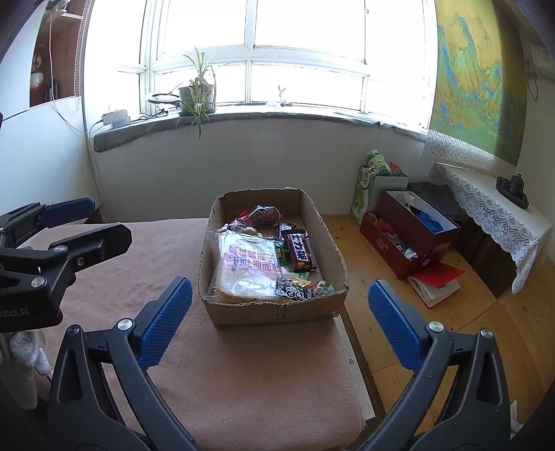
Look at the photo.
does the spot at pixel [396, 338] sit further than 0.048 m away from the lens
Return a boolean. true
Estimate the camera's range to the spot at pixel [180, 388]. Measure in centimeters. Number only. 15.7
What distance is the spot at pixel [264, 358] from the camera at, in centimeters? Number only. 20.4
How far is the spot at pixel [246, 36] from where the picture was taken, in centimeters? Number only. 104.4
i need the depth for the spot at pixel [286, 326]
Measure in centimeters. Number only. 24.1
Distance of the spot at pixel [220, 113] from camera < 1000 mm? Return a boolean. true
